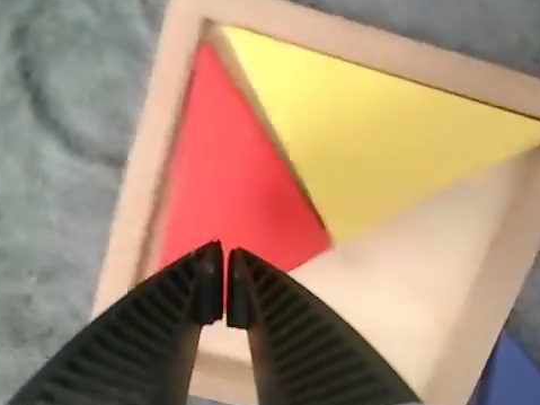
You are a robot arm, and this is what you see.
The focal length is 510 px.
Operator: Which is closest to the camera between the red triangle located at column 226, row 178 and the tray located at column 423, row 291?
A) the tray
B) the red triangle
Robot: B
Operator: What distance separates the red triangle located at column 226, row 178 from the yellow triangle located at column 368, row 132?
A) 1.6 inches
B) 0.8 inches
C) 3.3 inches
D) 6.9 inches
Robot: A
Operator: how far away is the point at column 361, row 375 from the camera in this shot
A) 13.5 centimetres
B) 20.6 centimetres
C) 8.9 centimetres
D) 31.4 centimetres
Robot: C
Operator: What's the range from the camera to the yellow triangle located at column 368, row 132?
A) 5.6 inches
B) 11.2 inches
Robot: A
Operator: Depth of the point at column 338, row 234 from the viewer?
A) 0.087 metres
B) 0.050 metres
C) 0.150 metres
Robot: C
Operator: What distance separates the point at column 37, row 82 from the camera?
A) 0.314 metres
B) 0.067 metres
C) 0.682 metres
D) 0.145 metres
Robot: D
